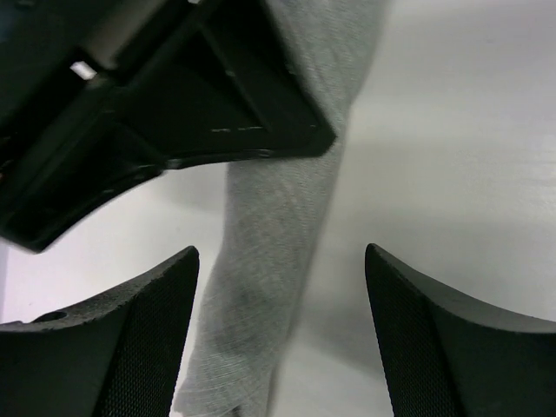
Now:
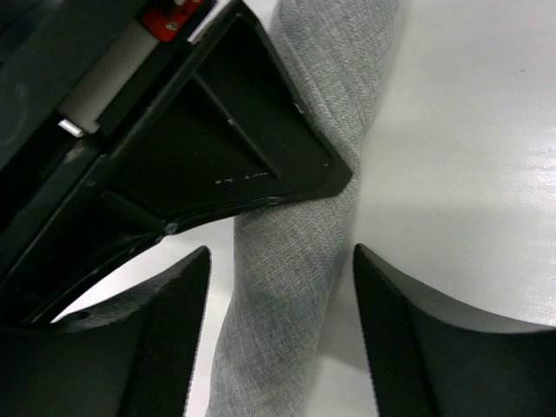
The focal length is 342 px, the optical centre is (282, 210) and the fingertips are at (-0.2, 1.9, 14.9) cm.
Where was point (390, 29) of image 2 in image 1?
[376, 3]
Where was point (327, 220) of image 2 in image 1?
[311, 177]
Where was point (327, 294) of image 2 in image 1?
[308, 244]
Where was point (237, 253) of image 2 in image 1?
[228, 203]
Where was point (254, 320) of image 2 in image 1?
[241, 263]
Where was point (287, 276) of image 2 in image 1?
[273, 225]
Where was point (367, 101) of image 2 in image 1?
[352, 69]
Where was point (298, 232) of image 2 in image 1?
[285, 186]
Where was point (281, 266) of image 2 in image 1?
[267, 215]
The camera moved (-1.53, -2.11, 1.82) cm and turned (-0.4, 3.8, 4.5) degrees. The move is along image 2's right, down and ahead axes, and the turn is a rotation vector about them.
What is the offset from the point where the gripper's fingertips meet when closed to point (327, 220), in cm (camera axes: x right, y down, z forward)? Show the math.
Same point in image 1: (311, 177)
Lens distortion: small
Without the rotation = (311, 177) rotated by (0.4, -3.8, -4.5) degrees = (286, 173)
Parallax in y = 173 - 220 = -47 px
Pixels from centre = 173 - 210 = -37 px
Depth = (focal length * move down - pixels from centre * move ahead) / parallax = (342 * (-2.11) - (-37) * 1.82) / (-47) = (-721.62 - (-67.34)) / (-47) = -654.28 / (-47) = 13.9 cm
Right of the camera = (x - centre x) * depth / focal length = (327 - 282) * 13.9 / 342 = 1.8 cm
Down from the camera = (y - centre y) * depth / focal length = (220 - 210) * 13.9 / 342 = 0.4 cm
From the fingertips = (right, down, depth) - fingertips = (1.8, 0.4, 13.9) - (-0.2, 1.9, 14.9) = (2.0, -1.5, -1.0) cm
Would closing now pinch that exact spot? maybe
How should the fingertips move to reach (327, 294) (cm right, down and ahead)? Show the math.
Same point in image 1: (308, 244)
Lens distortion: small
Without the rotation = (308, 244) rotated by (0.4, -3.8, -4.5) degrees = (288, 240)
Parallax in y = 240 - 294 = -54 px
Pixels from centre = 240 - 210 = 30 px
Depth = (focal length * move down - pixels from centre * move ahead) / parallax = (342 * (-2.11) - 30 * 1.82) / (-54) = (-721.62 - 54.6) / (-54) = -776.22 / (-54) = 14.4 cm
Right of the camera = (x - centre x) * depth / focal length = (327 - 282) * 14.4 / 342 = 1.9 cm
Down from the camera = (y - centre y) * depth / focal length = (294 - 210) * 14.4 / 342 = 3.5 cm
From the fingertips = (right, down, depth) - fingertips = (1.9, 3.5, 14.4) - (-0.2, 1.9, 14.9) = (2.1, 1.6, -0.5) cm
Would closing now pinch that exact spot? maybe
